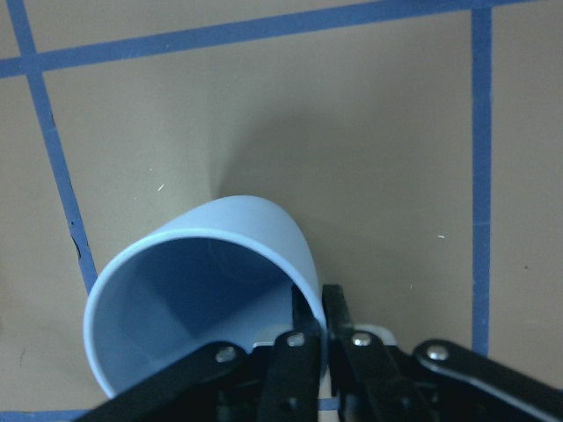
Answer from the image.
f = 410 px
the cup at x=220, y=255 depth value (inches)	9.5
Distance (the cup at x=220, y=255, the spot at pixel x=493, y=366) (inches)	6.6
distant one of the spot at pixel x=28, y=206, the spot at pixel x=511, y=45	spot at pixel x=28, y=206
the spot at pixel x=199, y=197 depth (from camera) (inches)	9.6
